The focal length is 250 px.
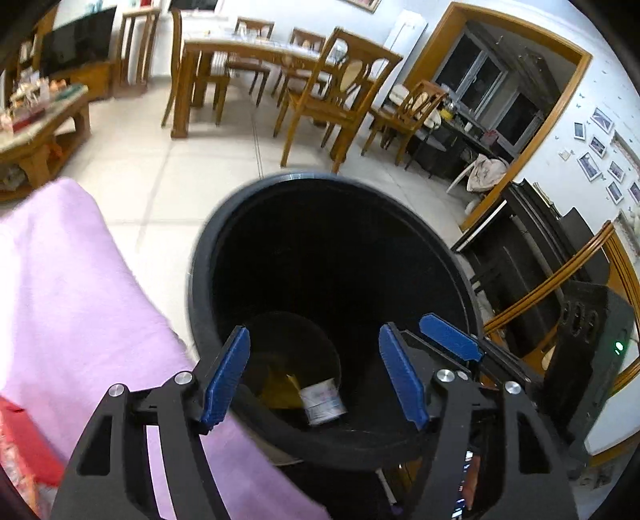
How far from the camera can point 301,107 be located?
4.230ft

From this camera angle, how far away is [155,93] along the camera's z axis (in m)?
1.790

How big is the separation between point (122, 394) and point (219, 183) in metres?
1.434

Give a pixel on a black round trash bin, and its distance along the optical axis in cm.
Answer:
(208, 248), 15.8 cm

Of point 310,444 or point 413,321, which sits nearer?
point 310,444

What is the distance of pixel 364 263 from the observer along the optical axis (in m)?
0.309

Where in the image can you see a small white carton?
[322,402]

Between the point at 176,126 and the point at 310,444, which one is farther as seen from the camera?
the point at 176,126

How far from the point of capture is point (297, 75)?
2.096 meters

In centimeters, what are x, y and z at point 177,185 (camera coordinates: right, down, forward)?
(-76.7, -46.4, 117.8)

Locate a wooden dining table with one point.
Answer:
[239,50]

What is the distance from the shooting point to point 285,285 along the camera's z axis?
0.991ft

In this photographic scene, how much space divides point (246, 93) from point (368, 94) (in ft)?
6.044

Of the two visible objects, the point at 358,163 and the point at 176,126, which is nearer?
the point at 176,126

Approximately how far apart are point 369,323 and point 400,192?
6.712ft

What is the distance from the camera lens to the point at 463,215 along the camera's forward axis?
2.422 m

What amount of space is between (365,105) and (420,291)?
1574mm

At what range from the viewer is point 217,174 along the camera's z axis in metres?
1.343

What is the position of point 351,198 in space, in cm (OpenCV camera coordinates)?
(4.2, -7.9, 27.0)

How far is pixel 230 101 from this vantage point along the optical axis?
2067 millimetres

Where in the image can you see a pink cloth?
(80,300)

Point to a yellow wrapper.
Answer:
(279,390)
